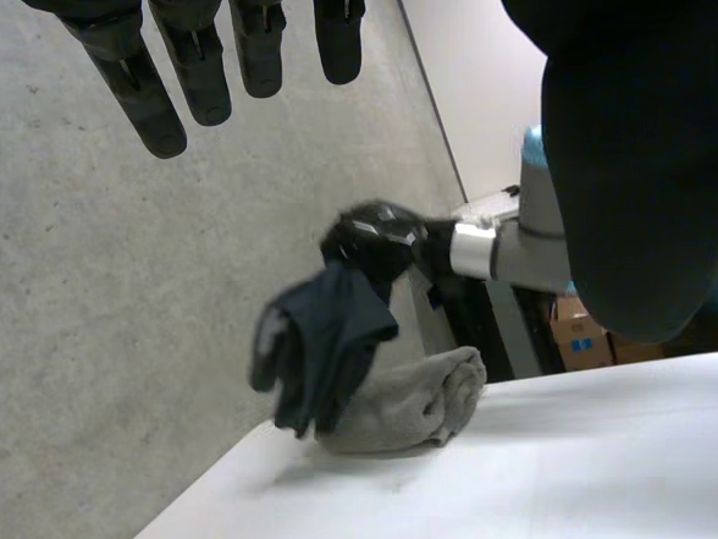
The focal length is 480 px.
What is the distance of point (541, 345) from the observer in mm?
1929

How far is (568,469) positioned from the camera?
1.574 ft

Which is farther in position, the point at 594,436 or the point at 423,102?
the point at 423,102

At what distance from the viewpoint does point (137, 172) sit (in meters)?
0.829

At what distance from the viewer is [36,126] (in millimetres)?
691

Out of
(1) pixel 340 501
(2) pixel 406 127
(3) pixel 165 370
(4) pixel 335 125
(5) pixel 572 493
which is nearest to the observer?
(5) pixel 572 493

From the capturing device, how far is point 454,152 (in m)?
2.658

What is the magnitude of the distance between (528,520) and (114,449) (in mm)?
555

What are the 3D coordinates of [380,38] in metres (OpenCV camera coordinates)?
(0.098, -1.064, 2.191)

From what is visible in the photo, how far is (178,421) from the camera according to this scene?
778 millimetres

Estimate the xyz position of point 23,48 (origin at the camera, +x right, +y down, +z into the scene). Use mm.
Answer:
(-503, -332, 704)

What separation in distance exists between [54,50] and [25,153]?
0.658ft

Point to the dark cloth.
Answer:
[324, 342]

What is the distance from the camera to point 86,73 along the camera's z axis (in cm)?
78.8

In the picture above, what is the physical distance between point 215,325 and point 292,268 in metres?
0.302

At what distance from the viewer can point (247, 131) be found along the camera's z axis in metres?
1.140

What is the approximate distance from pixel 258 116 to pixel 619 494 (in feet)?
3.529

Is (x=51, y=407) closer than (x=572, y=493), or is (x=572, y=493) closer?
(x=572, y=493)
